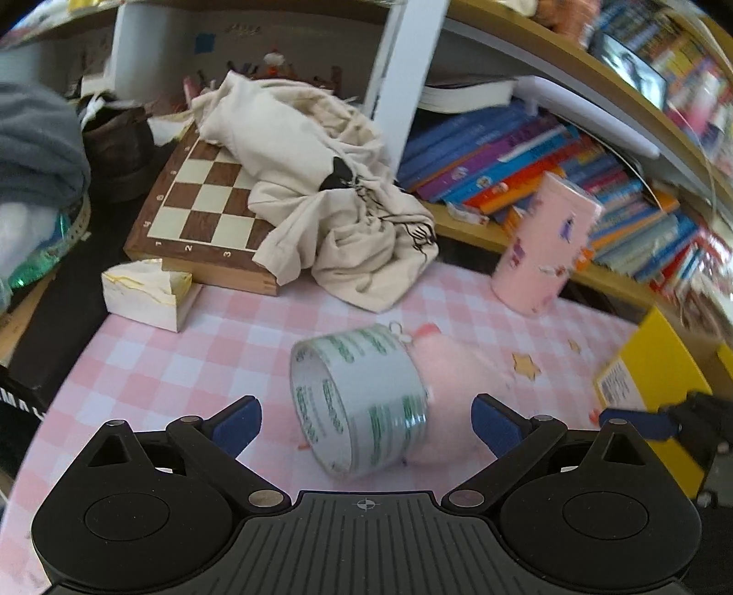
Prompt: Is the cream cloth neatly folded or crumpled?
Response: Crumpled

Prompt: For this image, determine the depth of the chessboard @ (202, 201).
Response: 27 centimetres

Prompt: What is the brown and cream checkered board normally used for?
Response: It is used for playing board games such as chess or checkers.

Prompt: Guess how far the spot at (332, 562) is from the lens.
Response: 4 centimetres

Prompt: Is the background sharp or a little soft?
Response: A little soft

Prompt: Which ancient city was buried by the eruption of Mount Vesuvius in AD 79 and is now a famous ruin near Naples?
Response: Pompeii was buried by the eruption of Mount Vesuvius in AD 79.

